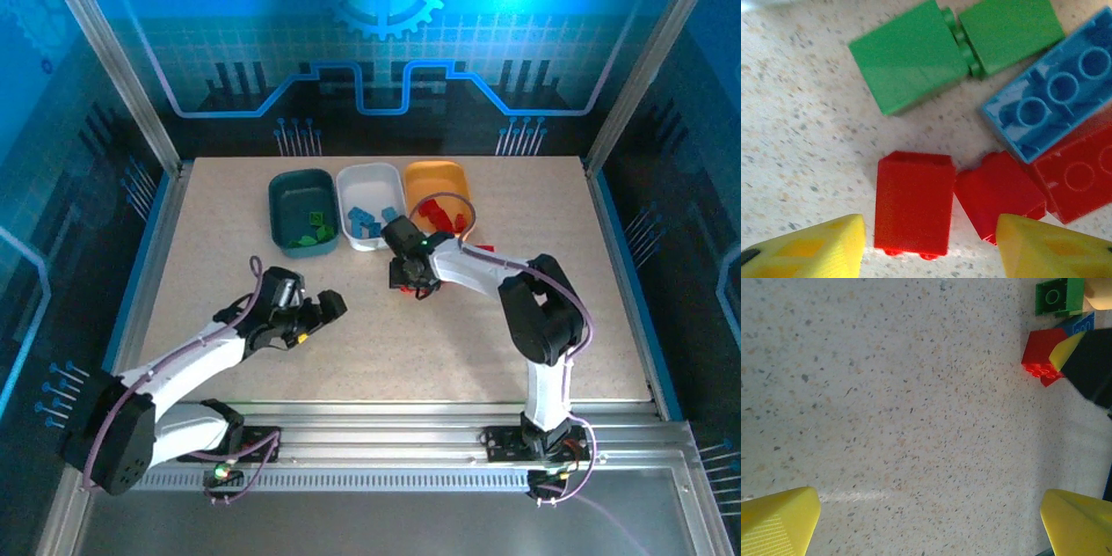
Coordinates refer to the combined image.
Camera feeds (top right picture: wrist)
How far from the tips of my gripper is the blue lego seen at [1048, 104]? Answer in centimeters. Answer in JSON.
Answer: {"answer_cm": 7.1}
